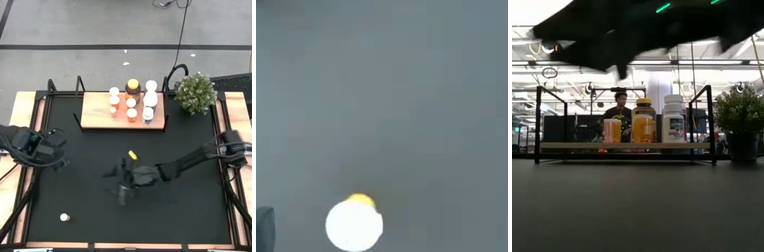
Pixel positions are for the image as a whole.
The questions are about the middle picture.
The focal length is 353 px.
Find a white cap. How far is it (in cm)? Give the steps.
Location: (355, 226)
Edge pixels: (328, 238), (378, 211)
Size in the image = √((378 − 328)² + (238 − 211)²) = 57 px
Actual size ≈ 3.0 cm
Distance from the camera = focal length × actual size / size in the image = 353 × 3.0 / 57 = 18.6 cm
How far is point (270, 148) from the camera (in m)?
0.25
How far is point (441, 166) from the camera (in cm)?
24.5
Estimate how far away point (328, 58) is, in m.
0.25
